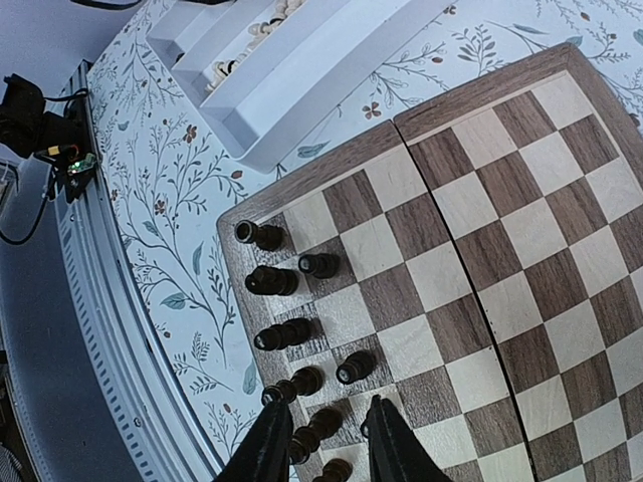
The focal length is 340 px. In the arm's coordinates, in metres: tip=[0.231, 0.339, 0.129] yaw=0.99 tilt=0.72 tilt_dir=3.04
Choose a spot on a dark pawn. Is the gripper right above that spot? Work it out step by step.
Dark pawn: pixel (306, 381)
Where the gripper would land: (392, 361)
Gap right in the image ~ -0.046 m
Gap up in the image ~ -0.011 m
Image right, in the arm's axes = (cos(yaw), sin(yaw)) = (cos(0.99), sin(0.99)) = (0.549, 0.836)
Image up, in the arm's axes = (-sin(yaw), cos(yaw)) = (-0.836, 0.549)
Move = gap right * image right + gap up * image up = -0.046 * (0.549, 0.836) + (-0.011) * (-0.836, 0.549) = (-0.016, -0.044) m
Goal = tip + move = (0.231, 0.339) + (-0.016, -0.044) = (0.215, 0.295) m
Distance to move = sqrt((-0.016)**2 + (-0.044)**2) = 0.047 m
Lined up (within 0.02 m)? 0.047 >= 0.02, so no
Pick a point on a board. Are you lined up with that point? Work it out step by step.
Board: pixel (480, 225)
Where the gripper would land: (392, 361)
Gap right in the image ~ 0.053 m
Gap up in the image ~ 0.071 m
Image right, in the arm's axes = (cos(yaw), sin(yaw)) = (cos(0.99), sin(0.99)) = (0.549, 0.836)
Image up, in the arm's axes = (-sin(yaw), cos(yaw)) = (-0.836, 0.549)
Move = gap right * image right + gap up * image up = 0.053 * (0.549, 0.836) + 0.071 * (-0.836, 0.549) = (-0.030, 0.083) m
Goal = tip + move = (0.231, 0.339) + (-0.030, 0.083) = (0.201, 0.422) m
Distance to move = sqrt((-0.030)**2 + 0.083**2) = 0.088 m
Lined up (within 0.02 m)? 0.088 >= 0.02, so no
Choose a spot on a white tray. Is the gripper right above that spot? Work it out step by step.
White tray: pixel (329, 45)
Where the gripper would land: (392, 361)
Gap right in the image ~ -0.038 m
Gap up in the image ~ 0.239 m
Image right, in the arm's axes = (cos(yaw), sin(yaw)) = (cos(0.99), sin(0.99)) = (0.549, 0.836)
Image up, in the arm's axes = (-sin(yaw), cos(yaw)) = (-0.836, 0.549)
Move = gap right * image right + gap up * image up = -0.038 * (0.549, 0.836) + 0.239 * (-0.836, 0.549) = (-0.221, 0.099) m
Goal = tip + move = (0.231, 0.339) + (-0.221, 0.099) = (0.010, 0.438) m
Distance to move = sqrt((-0.221)**2 + 0.099**2) = 0.242 m
Lined up (within 0.02 m)? 0.242 >= 0.02, so no
